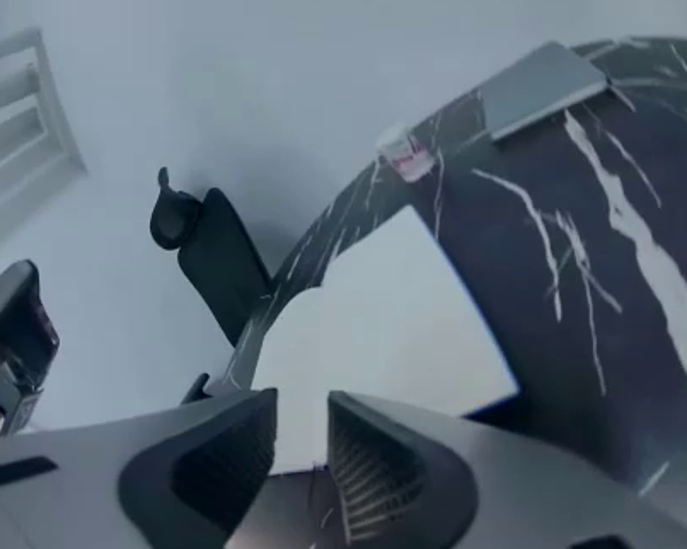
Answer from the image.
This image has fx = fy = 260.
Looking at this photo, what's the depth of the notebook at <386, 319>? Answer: 9.5 inches
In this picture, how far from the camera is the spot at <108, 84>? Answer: 19.9 inches
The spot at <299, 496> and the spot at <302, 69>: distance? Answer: 28.6 inches
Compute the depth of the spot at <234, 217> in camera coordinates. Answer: 23.0 inches
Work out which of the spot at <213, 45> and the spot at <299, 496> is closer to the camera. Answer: the spot at <299, 496>
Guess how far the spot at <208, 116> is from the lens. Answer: 23.1 inches
